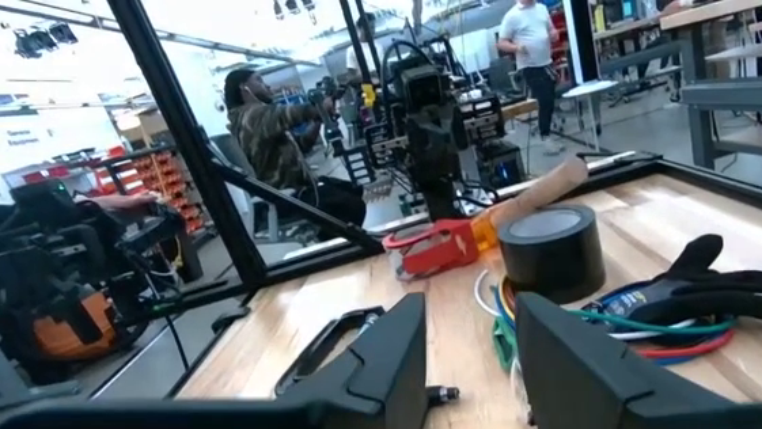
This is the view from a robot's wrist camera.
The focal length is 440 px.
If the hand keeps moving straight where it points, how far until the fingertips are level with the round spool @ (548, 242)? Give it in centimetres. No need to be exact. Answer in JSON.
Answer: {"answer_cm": 31}
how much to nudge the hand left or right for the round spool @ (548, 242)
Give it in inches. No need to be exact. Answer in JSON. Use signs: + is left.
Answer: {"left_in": -4}
